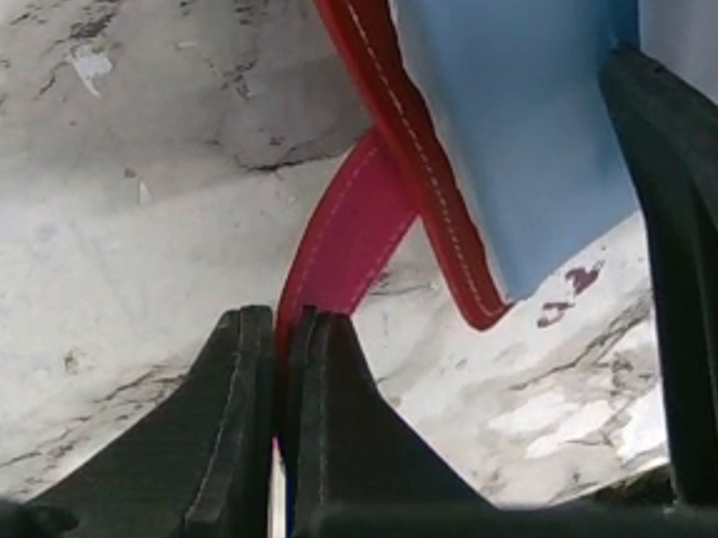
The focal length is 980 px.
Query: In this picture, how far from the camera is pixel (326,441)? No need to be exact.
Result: That's 0.09 meters.
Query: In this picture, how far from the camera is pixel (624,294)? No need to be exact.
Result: That's 0.25 meters.
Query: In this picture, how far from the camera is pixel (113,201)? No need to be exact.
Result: That's 0.17 meters.
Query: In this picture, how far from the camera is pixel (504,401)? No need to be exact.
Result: That's 0.26 meters.
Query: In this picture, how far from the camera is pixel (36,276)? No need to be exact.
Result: That's 0.18 meters.
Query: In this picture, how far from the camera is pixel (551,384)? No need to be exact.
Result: That's 0.26 meters.
